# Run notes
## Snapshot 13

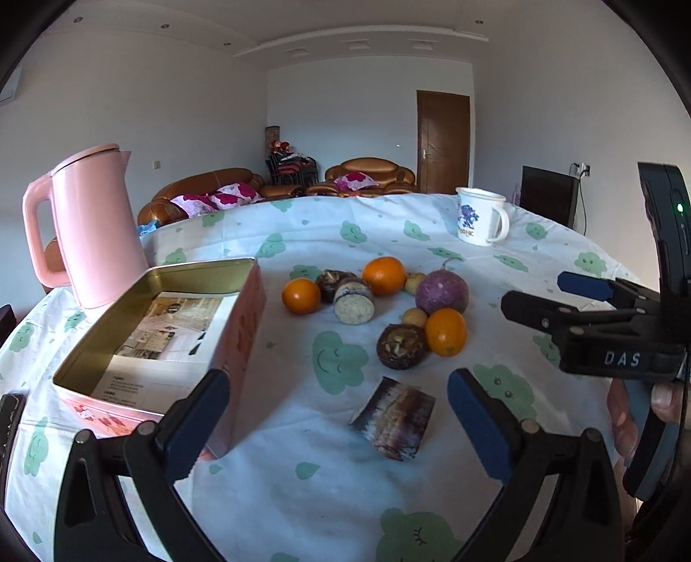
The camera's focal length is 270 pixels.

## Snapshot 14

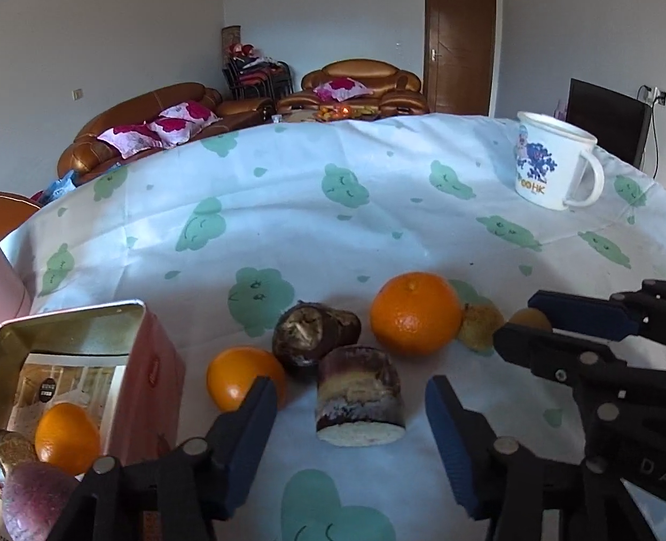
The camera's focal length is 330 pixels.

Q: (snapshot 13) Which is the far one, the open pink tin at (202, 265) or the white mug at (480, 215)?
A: The white mug
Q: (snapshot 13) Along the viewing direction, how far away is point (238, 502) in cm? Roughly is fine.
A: 10 cm
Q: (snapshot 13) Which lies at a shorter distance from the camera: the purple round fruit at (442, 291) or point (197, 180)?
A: The purple round fruit at (442, 291)
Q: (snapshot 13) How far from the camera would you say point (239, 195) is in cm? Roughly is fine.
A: 271 cm
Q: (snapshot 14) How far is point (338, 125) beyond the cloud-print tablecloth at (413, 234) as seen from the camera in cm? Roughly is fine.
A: 10 cm
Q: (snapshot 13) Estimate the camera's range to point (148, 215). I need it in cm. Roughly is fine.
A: 194 cm
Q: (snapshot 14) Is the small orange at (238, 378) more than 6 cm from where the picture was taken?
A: Yes
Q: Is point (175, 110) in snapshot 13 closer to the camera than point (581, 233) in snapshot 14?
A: No
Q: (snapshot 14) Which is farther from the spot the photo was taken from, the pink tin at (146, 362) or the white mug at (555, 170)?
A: The white mug
